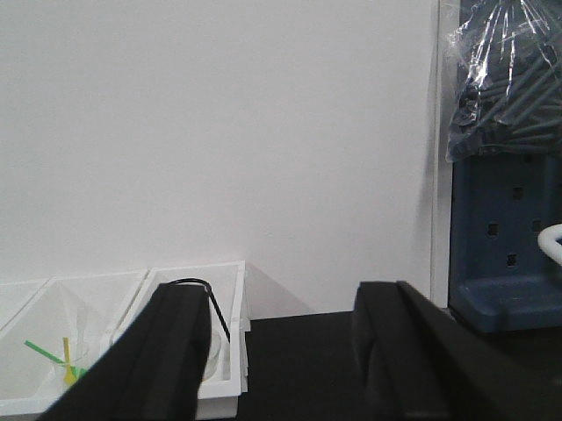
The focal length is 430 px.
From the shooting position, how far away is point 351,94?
653 mm

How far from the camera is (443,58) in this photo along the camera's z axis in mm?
634

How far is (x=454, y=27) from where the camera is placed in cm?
61.1

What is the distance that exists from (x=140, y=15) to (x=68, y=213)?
32.0 cm

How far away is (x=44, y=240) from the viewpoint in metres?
0.698

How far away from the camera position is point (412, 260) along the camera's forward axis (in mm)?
735

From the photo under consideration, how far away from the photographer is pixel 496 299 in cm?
66.9

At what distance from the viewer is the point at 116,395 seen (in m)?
0.072

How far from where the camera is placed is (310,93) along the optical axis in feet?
2.132

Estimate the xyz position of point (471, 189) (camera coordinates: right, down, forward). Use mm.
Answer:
(292, -12, 672)

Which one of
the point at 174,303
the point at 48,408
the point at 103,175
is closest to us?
the point at 48,408

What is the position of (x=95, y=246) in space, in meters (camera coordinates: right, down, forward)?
(-0.297, 0.079, 0.705)

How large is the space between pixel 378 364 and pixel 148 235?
660 millimetres

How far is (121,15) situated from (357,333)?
62.8 cm

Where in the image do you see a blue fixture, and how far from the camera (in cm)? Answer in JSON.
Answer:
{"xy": [509, 237], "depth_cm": 69.9}

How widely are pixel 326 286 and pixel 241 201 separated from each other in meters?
0.208

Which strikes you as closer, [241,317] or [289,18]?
[241,317]
